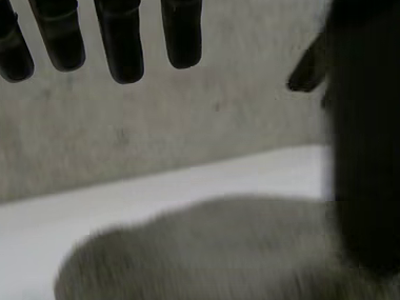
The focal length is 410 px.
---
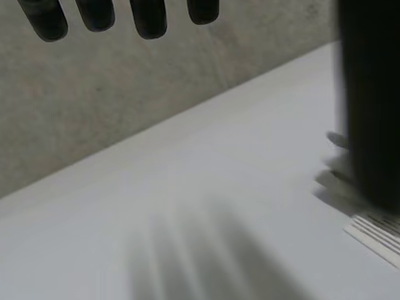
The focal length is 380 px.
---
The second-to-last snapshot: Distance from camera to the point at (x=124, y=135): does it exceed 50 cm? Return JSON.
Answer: {"answer": true}
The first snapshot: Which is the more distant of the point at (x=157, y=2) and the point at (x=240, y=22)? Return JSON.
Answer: {"answer": "point at (x=240, y=22)"}
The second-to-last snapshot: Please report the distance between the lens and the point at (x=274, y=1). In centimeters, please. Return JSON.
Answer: {"answer_cm": 86.0}
